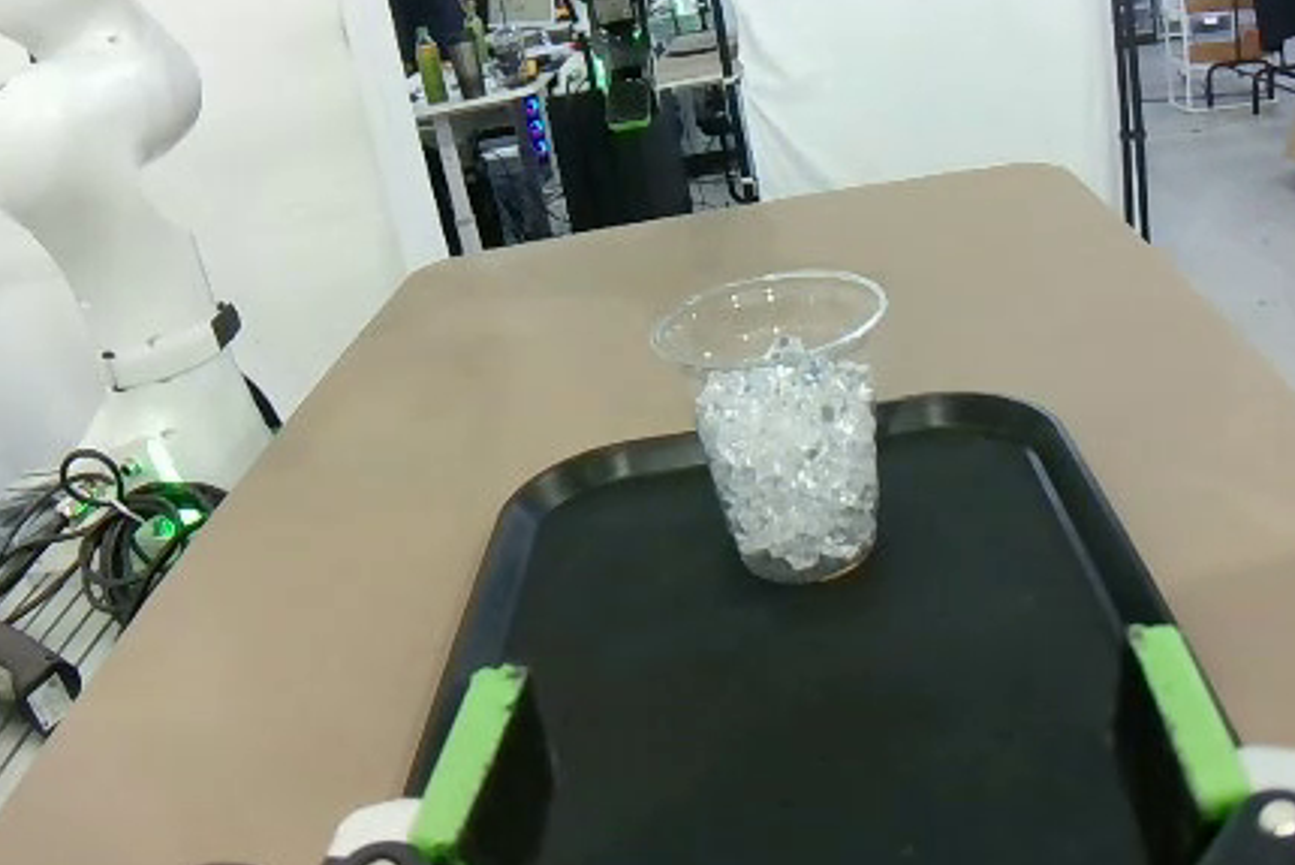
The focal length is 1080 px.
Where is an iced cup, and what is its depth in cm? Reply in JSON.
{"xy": [793, 429], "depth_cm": 39.5}
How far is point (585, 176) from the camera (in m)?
3.15
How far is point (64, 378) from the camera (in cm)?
205.9
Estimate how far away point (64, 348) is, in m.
2.03
